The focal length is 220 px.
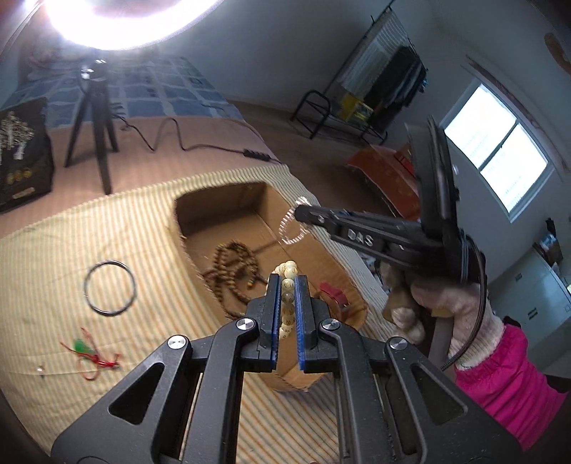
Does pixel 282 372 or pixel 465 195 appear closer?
pixel 282 372

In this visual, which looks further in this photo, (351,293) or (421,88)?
(421,88)

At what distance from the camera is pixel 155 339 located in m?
0.18

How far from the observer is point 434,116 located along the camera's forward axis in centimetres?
234.2

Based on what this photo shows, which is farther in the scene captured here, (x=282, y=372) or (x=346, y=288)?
(x=346, y=288)

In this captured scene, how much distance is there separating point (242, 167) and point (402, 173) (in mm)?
1439

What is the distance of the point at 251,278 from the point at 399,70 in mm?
2338

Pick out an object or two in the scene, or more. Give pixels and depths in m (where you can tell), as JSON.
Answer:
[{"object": "window", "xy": [496, 150]}, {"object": "clothes rack", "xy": [385, 78], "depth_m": 1.664}]

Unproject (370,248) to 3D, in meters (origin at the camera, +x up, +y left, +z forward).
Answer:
(-0.015, -0.054, 0.132)

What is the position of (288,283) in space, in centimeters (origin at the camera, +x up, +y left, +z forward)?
(-3.2, -0.1, 11.8)

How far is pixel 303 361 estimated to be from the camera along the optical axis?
6.7 cm

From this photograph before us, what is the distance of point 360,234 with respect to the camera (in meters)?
0.14

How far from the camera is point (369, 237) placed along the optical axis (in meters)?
0.13

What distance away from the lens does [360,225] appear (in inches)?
5.46

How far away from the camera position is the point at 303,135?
1.77 meters

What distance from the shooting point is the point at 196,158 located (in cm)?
40.5

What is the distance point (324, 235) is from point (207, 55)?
154.1 cm

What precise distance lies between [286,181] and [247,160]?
10.2 cm
